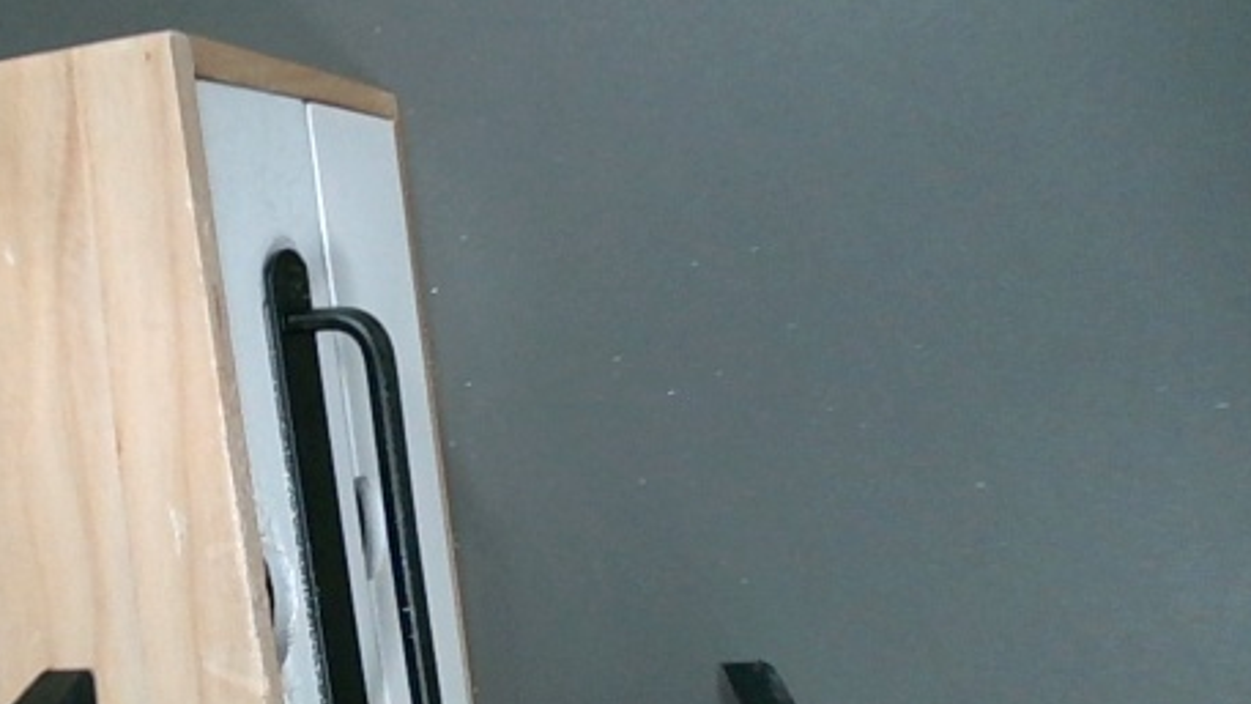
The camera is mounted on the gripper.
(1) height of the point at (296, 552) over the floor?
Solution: 178 mm.
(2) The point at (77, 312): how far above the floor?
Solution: 213 mm.
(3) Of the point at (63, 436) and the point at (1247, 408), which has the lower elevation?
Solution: The point at (1247, 408).
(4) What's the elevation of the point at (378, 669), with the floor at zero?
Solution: 157 mm.
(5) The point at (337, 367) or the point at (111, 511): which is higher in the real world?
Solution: The point at (111, 511).
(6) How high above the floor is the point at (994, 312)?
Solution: 0 mm.
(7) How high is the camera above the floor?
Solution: 483 mm.
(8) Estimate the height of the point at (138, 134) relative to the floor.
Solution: 213 mm.
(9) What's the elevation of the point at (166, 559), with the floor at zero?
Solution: 214 mm.
